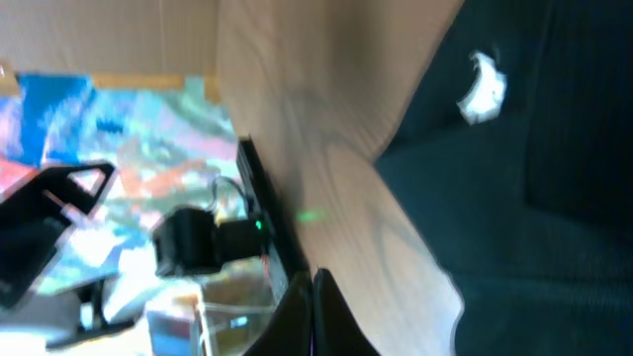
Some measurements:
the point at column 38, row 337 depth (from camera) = 45.6 centimeters
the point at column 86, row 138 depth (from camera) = 86.6 centimeters
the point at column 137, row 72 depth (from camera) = 79.4 centimeters
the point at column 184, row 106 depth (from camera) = 90.9 centimeters
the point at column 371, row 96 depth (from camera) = 26.3 centimeters
